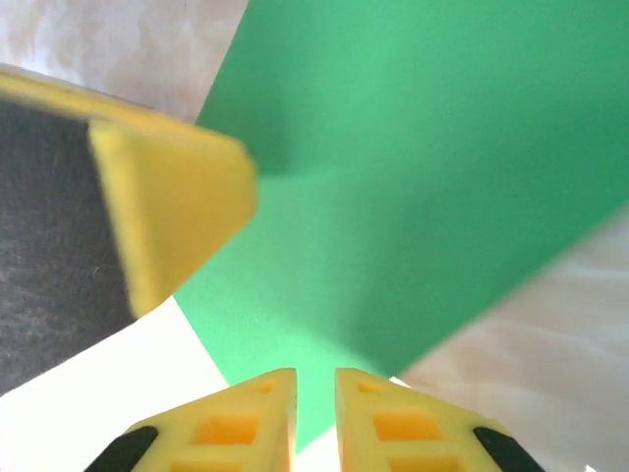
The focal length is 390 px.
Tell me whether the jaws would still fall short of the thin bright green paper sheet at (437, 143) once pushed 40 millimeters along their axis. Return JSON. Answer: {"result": false}
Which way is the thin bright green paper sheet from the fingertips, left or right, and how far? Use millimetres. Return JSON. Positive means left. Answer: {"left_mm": -27}
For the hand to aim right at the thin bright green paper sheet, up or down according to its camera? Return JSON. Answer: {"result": "up"}
